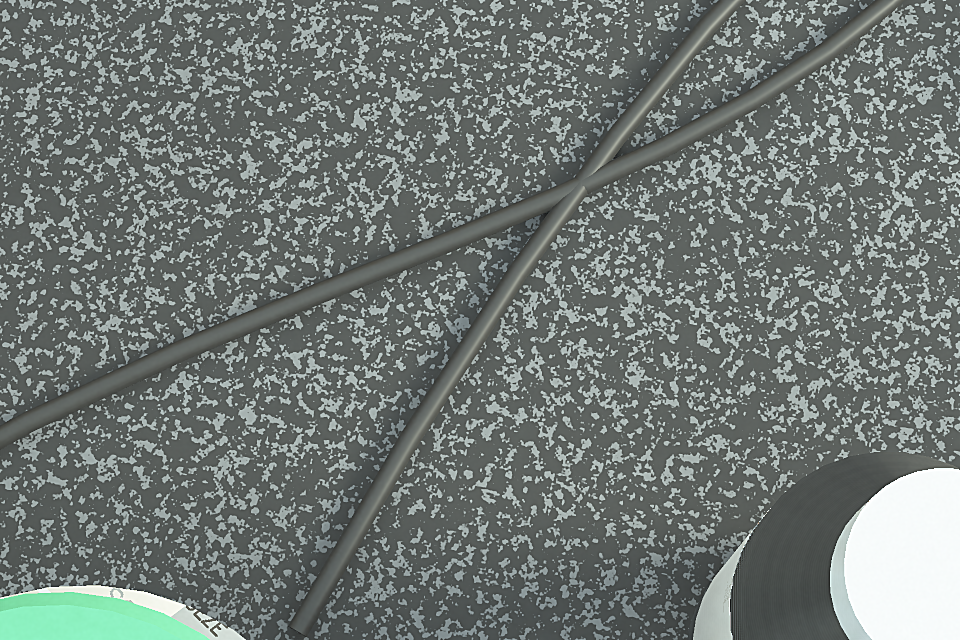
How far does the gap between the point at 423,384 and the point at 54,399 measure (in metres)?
0.08

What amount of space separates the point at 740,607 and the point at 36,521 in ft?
0.54

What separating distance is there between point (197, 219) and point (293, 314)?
3.1cm

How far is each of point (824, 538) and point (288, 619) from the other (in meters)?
0.14

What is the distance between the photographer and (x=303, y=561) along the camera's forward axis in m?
0.44

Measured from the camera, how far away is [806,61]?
1.504 feet

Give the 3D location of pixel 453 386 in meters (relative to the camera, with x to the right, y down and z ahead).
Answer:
(-0.006, 0.014, 0.442)

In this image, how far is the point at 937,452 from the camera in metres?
0.44

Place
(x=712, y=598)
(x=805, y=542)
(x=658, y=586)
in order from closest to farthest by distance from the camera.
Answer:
1. (x=805, y=542)
2. (x=712, y=598)
3. (x=658, y=586)

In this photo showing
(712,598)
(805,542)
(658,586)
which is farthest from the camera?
(658,586)

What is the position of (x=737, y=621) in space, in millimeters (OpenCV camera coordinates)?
(42, 49, 344)

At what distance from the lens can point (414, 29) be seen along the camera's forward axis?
18.32 inches

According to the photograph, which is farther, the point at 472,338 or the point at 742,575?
the point at 472,338

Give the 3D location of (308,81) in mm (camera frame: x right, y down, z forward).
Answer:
(-37, -52, 462)

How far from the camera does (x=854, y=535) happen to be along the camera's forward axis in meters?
0.30

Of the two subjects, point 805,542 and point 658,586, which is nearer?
point 805,542

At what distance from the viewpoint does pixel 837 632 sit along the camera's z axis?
12.53 inches

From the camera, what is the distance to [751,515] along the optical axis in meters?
0.44

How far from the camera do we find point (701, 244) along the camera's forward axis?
0.45 meters

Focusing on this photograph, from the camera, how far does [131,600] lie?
12.00 inches

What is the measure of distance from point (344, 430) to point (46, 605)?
0.525ft
